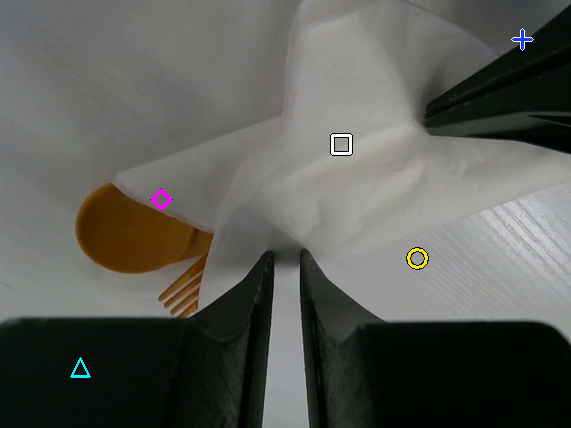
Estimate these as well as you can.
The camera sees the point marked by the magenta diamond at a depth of 0.148 m.
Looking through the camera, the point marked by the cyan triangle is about 0.032 m away.
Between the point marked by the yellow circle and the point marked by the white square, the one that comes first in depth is the point marked by the white square.
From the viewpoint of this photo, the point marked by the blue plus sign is 0.117 m away.
